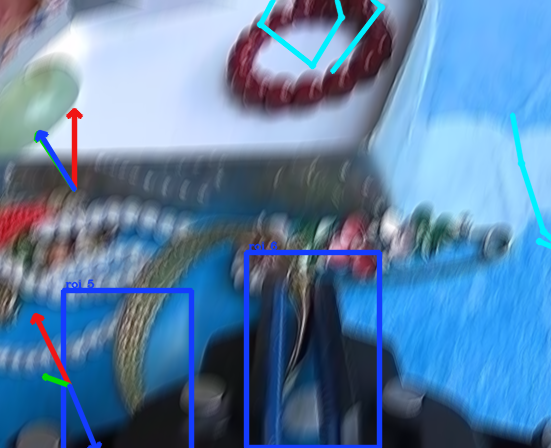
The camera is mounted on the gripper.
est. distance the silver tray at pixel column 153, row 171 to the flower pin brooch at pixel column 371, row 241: 0.073 metres
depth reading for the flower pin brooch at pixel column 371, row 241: 0.136 metres
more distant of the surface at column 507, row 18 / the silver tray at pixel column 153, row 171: the surface at column 507, row 18
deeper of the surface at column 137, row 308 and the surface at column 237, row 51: the surface at column 237, row 51
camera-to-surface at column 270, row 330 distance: 0.095 metres
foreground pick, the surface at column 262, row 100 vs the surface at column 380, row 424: the surface at column 380, row 424
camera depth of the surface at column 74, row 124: 0.267 metres
